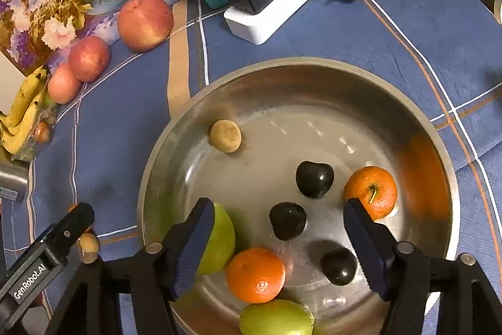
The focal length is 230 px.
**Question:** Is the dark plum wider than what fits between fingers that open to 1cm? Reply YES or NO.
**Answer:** YES.

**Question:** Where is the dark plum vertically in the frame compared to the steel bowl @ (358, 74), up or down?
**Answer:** Down.

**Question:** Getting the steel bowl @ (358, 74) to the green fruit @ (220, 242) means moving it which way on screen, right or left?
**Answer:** Left.

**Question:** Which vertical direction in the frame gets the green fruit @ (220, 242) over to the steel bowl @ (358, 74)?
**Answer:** Up.

